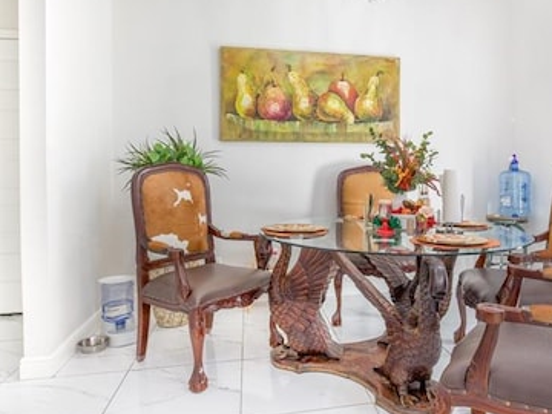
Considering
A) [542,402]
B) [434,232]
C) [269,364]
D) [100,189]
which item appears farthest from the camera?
[100,189]

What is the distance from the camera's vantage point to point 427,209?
2.19 metres

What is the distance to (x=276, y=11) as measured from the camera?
11.7 ft

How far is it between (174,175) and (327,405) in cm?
155

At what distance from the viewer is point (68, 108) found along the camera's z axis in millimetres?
2804

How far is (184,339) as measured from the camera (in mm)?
3069

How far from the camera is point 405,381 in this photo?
201 cm

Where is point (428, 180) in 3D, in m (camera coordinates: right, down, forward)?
(0.76, -0.13, 2.14)

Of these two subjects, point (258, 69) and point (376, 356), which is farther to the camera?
point (258, 69)

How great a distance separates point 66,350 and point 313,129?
2.18m

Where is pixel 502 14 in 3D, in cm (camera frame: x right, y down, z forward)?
(205, -175, 374)

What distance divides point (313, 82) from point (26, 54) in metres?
1.90

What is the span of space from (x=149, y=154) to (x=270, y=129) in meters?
0.93

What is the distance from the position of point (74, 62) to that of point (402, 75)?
94.3 inches

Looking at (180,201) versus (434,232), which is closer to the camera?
(434,232)

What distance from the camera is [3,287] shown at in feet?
12.2

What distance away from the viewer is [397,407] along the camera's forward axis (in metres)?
1.96

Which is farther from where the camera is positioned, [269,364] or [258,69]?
[258,69]

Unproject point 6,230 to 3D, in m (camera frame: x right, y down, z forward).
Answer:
(-1.89, 0.15, 3.65)

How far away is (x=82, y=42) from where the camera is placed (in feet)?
9.79

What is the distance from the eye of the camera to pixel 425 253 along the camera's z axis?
5.52 feet

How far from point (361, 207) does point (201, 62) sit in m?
1.67

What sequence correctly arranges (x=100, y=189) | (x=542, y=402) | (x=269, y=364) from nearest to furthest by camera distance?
(x=542, y=402)
(x=269, y=364)
(x=100, y=189)
